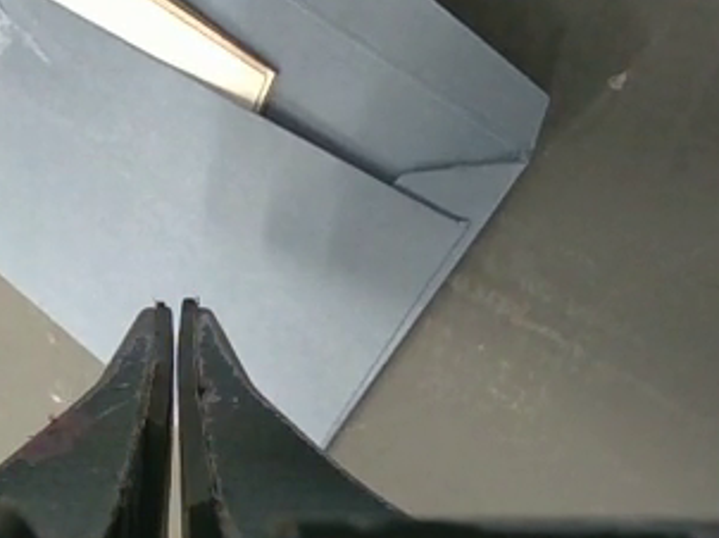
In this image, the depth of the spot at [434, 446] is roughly 18 centimeters.
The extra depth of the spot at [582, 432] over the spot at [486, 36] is 3 centimeters.
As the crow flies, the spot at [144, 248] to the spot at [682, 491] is 10 centimeters.
